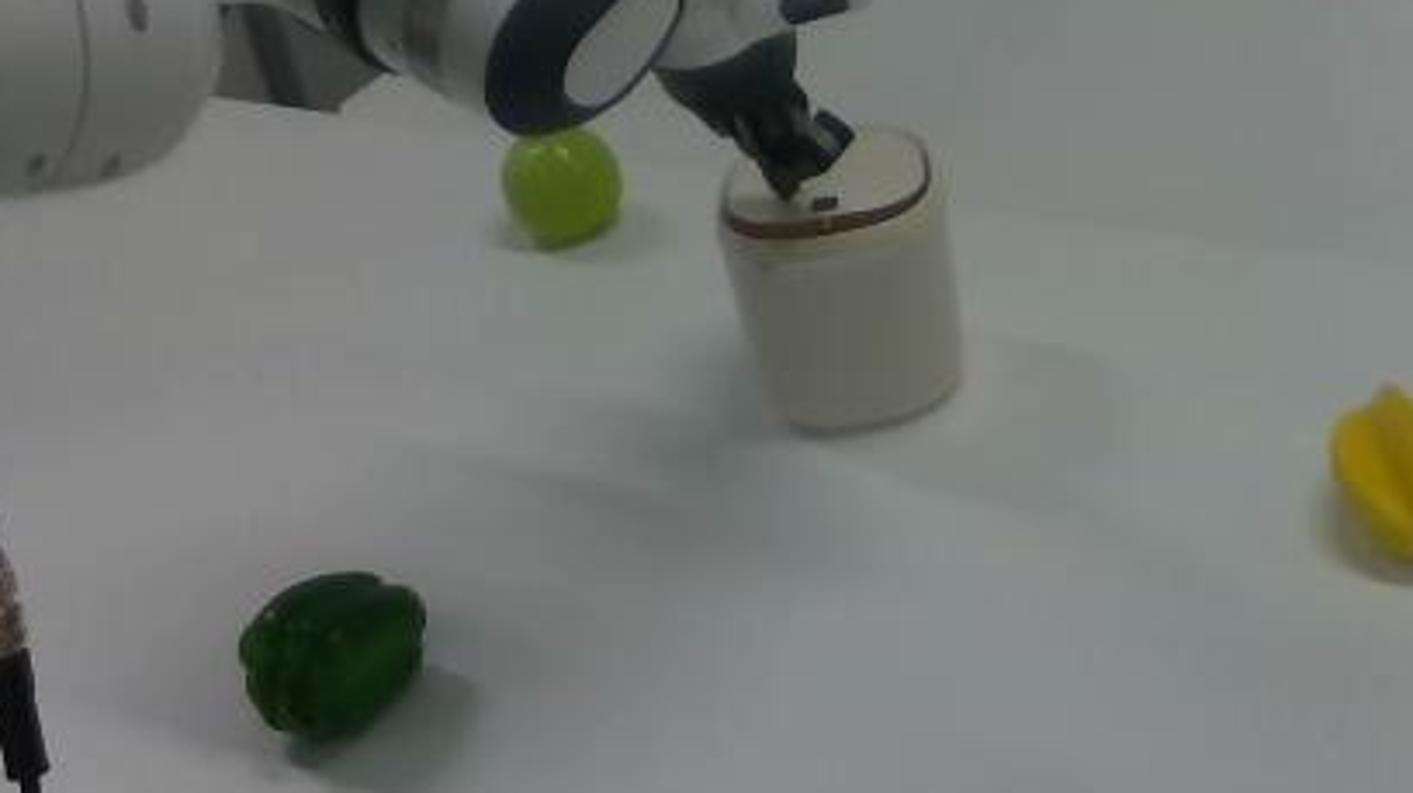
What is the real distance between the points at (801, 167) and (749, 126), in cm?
3.8
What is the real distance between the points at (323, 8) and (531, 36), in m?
0.11
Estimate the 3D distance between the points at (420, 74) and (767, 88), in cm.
20.2
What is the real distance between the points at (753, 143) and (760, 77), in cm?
7.5
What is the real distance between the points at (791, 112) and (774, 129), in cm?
1.7
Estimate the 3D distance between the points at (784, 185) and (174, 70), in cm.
50.0
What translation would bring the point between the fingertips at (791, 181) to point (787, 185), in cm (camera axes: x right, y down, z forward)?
0.0, 0.3, -1.6
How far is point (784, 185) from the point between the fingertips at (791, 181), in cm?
1.7
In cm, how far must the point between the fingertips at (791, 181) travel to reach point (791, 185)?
2.0
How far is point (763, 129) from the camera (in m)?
1.10
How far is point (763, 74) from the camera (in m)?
1.04
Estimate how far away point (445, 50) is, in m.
0.88
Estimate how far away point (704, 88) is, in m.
1.04
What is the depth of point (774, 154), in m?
1.13
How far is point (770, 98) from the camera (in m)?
1.06
